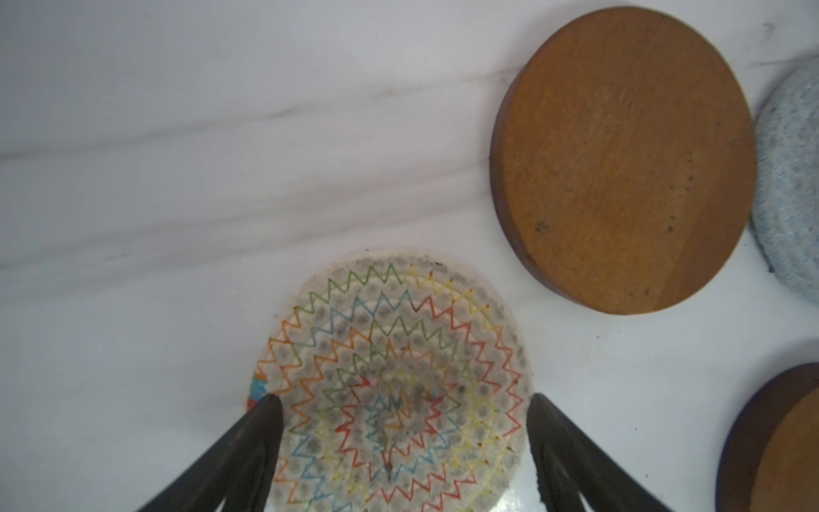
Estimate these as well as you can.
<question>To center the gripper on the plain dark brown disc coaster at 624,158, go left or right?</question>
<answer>Hmm, right.</answer>
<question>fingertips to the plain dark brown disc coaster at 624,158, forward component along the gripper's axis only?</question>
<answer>Estimated 0.04 m.</answer>
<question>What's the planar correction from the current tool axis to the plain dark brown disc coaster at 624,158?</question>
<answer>Go 0.08 m to the right and 0.07 m up.</answer>
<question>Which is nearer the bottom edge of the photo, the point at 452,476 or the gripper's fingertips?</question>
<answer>The point at 452,476 is closer to the bottom edge than the gripper's fingertips.</answer>
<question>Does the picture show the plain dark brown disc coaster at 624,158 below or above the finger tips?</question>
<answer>In the picture, the plain dark brown disc coaster at 624,158 is above the finger tips.</answer>
